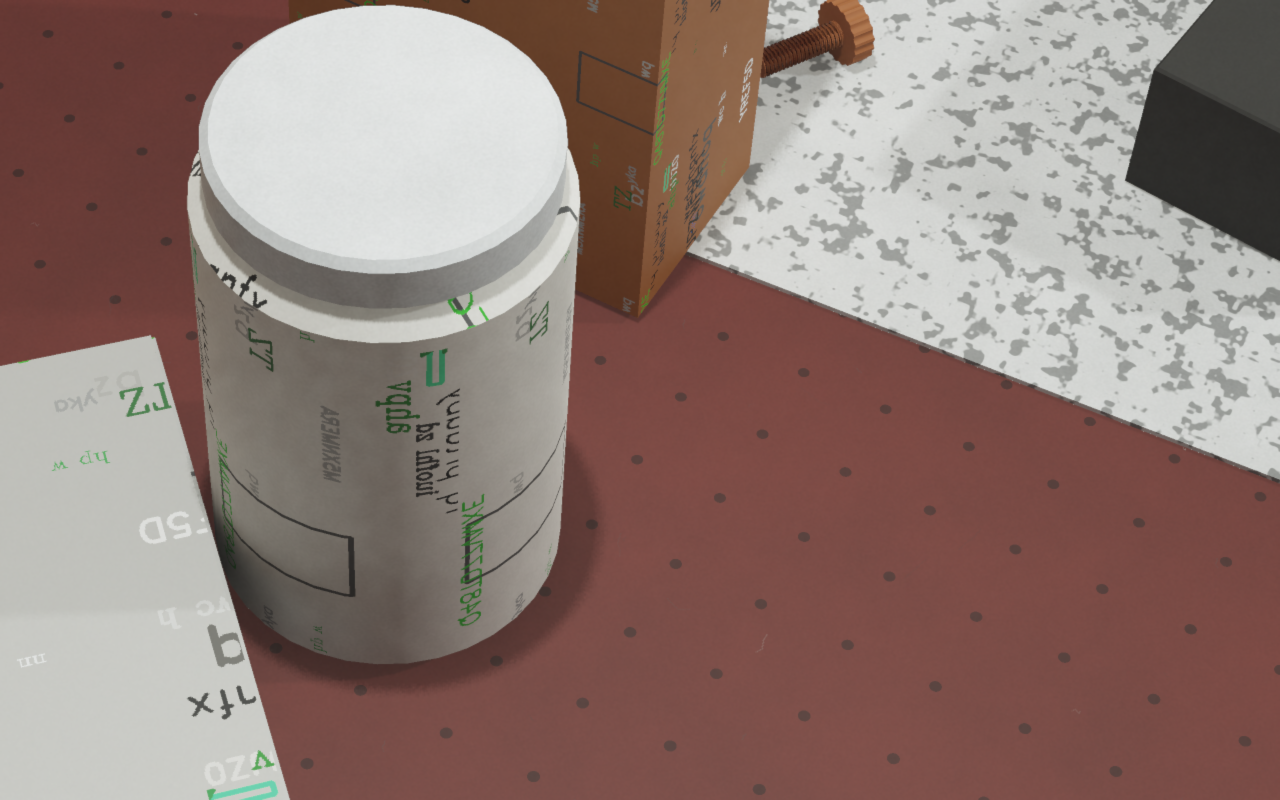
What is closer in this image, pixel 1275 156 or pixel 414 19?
pixel 414 19

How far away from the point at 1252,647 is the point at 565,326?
19.8cm

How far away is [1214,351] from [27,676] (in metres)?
0.322

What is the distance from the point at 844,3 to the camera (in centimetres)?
87.0

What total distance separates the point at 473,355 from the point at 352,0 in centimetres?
16.0

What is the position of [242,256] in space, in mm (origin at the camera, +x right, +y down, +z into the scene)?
(-83, -30, 651)

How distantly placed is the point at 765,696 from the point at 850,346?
0.371 ft

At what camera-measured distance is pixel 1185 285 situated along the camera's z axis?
83.7cm

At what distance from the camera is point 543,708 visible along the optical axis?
2.438ft

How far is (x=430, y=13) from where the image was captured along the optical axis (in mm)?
681

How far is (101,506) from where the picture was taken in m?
0.734

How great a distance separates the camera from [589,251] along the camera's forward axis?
31.82 inches

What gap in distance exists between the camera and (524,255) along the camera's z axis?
655mm

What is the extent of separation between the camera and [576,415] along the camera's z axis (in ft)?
2.622

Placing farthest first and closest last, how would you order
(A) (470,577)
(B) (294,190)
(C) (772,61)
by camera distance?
(C) (772,61) → (A) (470,577) → (B) (294,190)

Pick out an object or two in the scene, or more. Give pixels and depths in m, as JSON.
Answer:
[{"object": "bolt", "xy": [831, 36], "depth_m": 0.871}]

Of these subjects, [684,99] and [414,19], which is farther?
[684,99]

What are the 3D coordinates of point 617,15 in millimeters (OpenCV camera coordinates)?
(-5, -91, 740)
